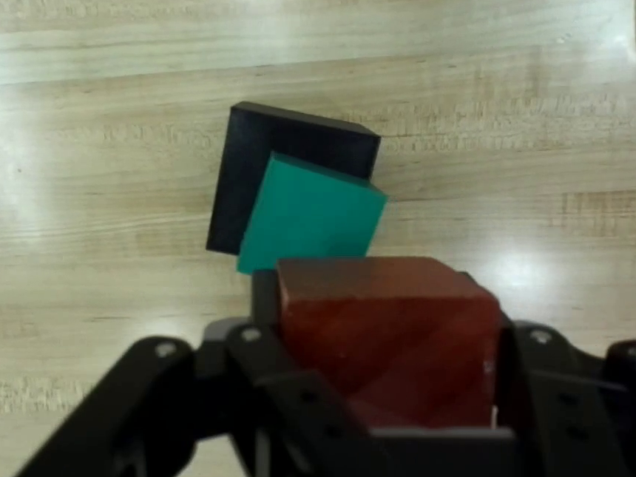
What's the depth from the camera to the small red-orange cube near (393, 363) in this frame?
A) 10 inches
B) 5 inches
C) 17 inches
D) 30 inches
B
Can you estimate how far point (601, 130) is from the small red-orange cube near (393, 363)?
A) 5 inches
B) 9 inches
B
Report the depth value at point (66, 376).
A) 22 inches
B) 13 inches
B
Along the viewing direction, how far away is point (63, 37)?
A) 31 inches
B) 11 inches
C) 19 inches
B
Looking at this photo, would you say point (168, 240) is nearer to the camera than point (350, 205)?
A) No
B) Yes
A
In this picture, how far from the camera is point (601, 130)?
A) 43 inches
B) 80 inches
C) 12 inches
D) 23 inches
C
